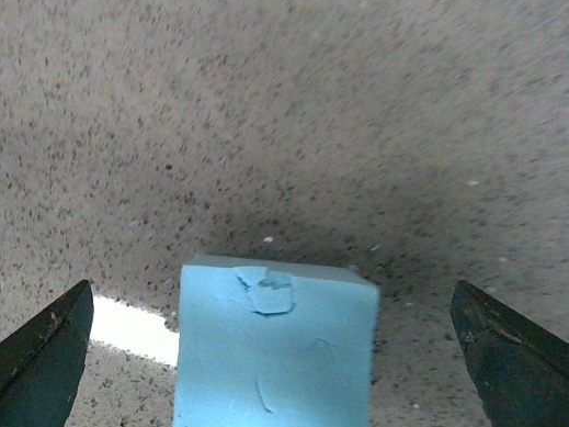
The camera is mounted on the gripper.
### Approach-axis distance from fingertips to the plain blue block seen at (276, 350), please. [mm]
Estimated 8 millimeters.

### lateral delta fingertips to the plain blue block seen at (276, 350)
[mm]
Looks like 6 millimeters to the right.

### How far is the plain blue block seen at (276, 350) from the tool's pointing line, up or down, in the wrist camera image (mm)?
Approximately 29 millimeters down.

